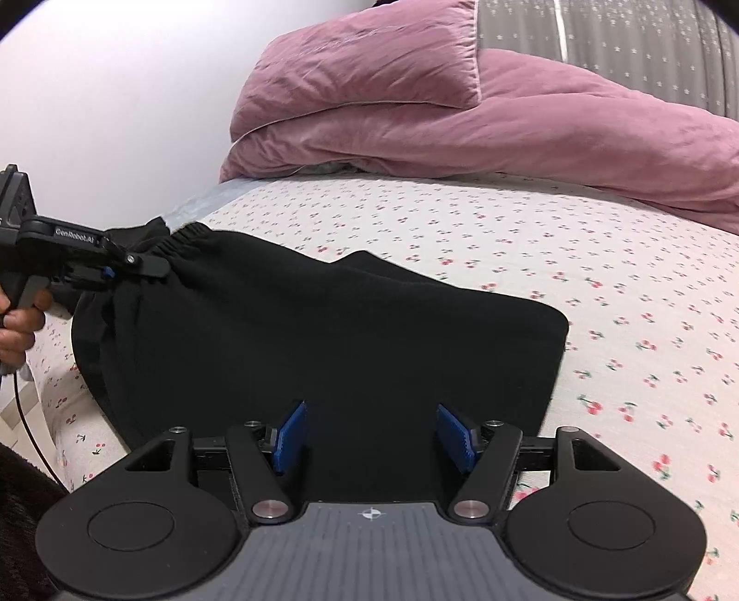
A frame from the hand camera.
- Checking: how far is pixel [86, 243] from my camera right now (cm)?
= 17.2
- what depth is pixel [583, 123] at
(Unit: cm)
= 42.3
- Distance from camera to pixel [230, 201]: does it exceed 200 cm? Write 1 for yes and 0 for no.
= 0
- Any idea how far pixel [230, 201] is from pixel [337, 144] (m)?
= 0.263
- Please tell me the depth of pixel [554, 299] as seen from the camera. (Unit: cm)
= 26.6
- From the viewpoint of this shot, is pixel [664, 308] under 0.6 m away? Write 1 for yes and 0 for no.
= 1
